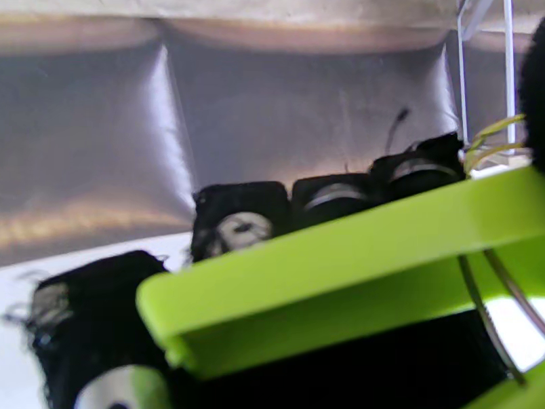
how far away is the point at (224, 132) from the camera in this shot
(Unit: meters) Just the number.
0.424

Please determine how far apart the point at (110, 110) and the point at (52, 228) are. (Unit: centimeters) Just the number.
12.7

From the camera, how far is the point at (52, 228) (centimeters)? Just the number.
38.3

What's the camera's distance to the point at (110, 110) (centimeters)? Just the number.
40.3

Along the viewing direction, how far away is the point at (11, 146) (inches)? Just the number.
15.0

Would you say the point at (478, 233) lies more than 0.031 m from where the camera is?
Yes.

